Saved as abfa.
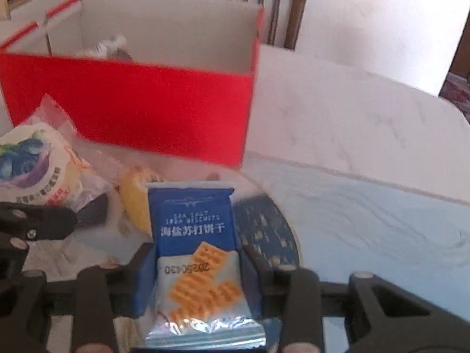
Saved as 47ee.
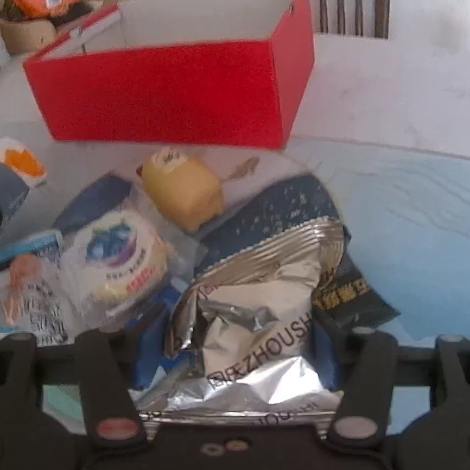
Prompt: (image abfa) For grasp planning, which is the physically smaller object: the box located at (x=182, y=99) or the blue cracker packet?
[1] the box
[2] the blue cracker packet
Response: 2

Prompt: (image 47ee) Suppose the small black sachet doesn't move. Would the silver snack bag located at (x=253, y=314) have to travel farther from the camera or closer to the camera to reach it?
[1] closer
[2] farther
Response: 2

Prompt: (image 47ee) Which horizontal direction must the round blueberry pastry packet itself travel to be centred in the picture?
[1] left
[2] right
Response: 2

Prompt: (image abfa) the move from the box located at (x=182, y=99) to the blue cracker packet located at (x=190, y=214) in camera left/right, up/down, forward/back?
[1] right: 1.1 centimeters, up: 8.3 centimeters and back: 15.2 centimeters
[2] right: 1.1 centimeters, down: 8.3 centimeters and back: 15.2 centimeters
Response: 2

